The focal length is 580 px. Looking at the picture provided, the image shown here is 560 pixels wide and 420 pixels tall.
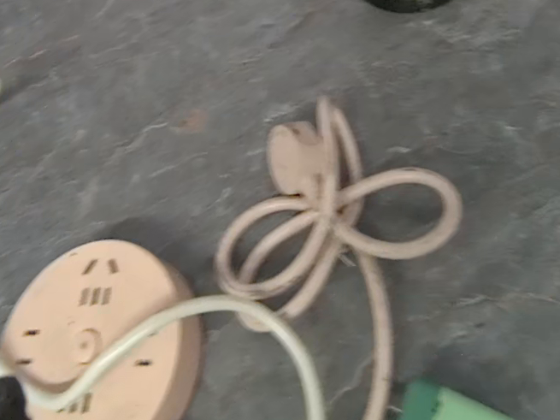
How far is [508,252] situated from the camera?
0.970 ft

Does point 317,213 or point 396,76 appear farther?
point 396,76

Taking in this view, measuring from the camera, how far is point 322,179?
302mm

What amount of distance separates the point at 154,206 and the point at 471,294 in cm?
18.5

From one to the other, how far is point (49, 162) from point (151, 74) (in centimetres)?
8.6

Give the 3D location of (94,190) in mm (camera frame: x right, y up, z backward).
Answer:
(-116, 14, -369)

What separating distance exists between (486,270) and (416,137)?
3.03 inches

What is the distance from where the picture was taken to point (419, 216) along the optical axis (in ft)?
1.02

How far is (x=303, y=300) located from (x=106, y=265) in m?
0.10

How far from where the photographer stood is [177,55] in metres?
0.39

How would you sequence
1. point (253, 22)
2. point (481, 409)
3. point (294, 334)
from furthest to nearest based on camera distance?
point (253, 22) → point (294, 334) → point (481, 409)

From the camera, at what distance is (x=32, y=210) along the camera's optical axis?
0.38m

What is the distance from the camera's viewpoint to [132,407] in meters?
0.29

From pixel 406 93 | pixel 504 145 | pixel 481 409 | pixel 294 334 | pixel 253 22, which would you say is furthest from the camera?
pixel 253 22

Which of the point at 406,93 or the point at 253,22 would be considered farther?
the point at 253,22

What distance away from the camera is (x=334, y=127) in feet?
1.08

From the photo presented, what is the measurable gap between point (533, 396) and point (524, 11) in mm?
200

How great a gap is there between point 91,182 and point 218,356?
0.442 ft

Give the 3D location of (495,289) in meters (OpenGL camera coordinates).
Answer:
(0.106, -0.034, -0.292)

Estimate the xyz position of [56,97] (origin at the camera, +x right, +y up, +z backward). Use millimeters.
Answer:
(-158, 77, -406)

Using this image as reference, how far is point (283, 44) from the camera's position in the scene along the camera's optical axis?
14.64 inches

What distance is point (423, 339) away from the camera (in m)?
0.29

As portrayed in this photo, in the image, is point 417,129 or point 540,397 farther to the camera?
point 417,129
